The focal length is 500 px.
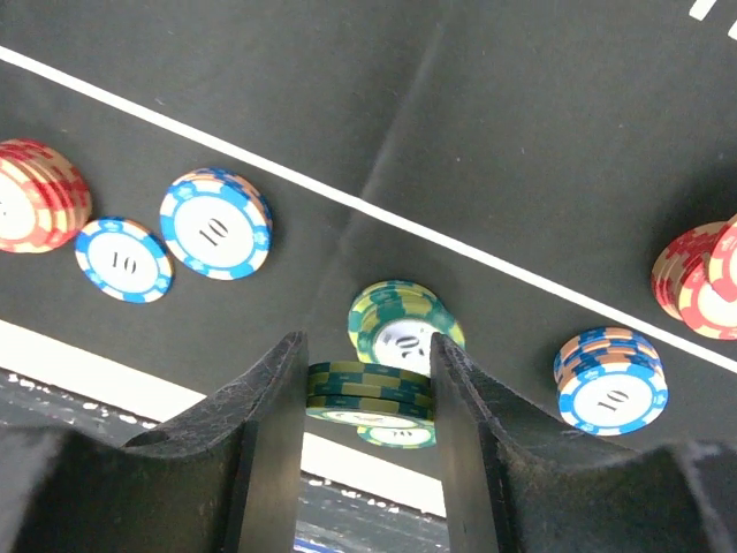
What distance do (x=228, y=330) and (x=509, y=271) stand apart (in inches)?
4.86

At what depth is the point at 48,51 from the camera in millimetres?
165

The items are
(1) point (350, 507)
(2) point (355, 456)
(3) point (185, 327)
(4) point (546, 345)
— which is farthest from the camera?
(1) point (350, 507)

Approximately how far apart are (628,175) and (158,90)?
15.9cm

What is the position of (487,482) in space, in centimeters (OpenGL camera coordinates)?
(1.7, -2.9, -6.9)

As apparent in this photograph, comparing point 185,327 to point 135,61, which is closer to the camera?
point 135,61

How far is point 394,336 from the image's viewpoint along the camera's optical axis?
184mm

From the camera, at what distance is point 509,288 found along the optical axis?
0.633 feet

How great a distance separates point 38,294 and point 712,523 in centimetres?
26.0

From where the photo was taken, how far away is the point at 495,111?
0.16 metres

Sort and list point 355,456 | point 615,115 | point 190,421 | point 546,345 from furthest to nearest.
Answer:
point 355,456 → point 546,345 → point 615,115 → point 190,421

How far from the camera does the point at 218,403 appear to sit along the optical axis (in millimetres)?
91

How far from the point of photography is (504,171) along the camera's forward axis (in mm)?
168

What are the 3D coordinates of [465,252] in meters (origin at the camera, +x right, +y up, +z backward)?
(0.036, 0.009, -0.187)

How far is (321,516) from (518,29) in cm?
26.8

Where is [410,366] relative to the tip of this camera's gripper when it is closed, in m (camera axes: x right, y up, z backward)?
(0.016, -0.006, -0.042)

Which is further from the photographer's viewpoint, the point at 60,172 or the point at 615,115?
the point at 60,172

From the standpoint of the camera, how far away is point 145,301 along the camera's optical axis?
0.21 meters

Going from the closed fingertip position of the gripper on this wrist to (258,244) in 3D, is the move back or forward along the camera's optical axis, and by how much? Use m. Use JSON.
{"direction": "forward", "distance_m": 0.033}

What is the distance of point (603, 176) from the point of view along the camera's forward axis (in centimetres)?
16.4

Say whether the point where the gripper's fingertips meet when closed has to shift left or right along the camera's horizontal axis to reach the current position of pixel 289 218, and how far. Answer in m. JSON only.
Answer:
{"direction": "left", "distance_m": 0.030}

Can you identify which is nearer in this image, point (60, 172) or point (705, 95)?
point (705, 95)

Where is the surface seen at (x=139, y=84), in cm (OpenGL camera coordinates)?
(-7.6, 6.4, -16.8)

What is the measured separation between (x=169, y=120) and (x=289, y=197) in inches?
1.89

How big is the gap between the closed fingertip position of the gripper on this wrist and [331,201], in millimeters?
67

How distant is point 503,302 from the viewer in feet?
0.64

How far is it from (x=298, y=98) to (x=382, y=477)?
19.9 cm
